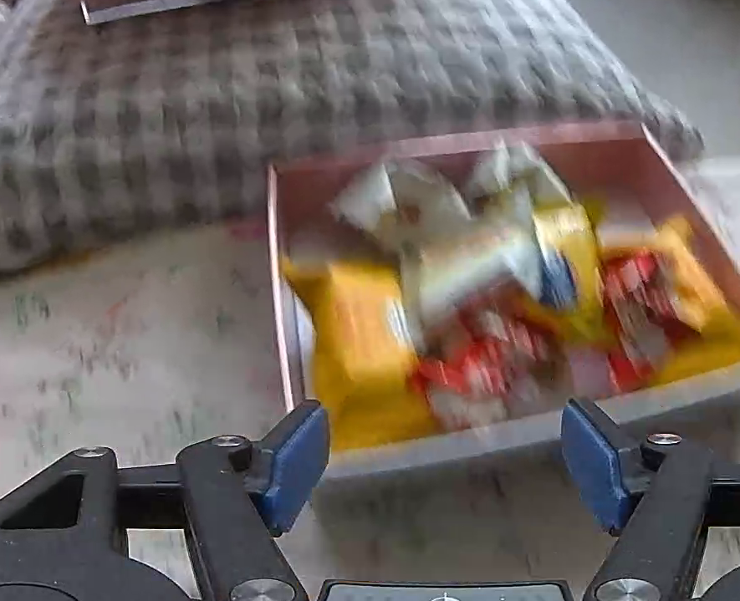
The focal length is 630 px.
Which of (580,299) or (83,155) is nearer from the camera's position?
(580,299)

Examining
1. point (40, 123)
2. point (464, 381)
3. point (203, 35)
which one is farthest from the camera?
point (203, 35)

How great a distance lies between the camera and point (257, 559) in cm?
7.0

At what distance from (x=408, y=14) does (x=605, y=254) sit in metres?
0.239

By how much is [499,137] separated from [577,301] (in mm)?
141

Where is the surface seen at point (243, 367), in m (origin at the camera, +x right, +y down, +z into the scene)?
(-0.069, 0.036, 0.334)

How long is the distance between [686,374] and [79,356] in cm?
32.9

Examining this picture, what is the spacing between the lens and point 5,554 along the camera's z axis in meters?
0.067

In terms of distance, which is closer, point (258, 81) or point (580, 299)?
point (580, 299)

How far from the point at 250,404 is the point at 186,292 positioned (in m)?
0.086

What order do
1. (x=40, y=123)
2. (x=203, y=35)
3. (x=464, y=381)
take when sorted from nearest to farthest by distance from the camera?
(x=464, y=381), (x=40, y=123), (x=203, y=35)

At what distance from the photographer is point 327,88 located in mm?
380

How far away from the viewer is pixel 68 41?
41.4 cm

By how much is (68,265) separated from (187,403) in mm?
137

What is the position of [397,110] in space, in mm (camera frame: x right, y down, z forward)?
(16, -120, 383)

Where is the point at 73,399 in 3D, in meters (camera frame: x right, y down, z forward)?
(-0.167, 0.056, 0.319)

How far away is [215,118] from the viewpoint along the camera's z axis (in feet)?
1.211

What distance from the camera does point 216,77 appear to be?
37.8cm

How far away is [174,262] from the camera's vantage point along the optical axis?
0.377m

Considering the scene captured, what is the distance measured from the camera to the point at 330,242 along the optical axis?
38.2 cm

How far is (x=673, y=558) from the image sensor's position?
0.064 metres

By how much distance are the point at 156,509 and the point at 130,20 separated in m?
0.449

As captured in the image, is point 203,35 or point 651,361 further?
point 203,35
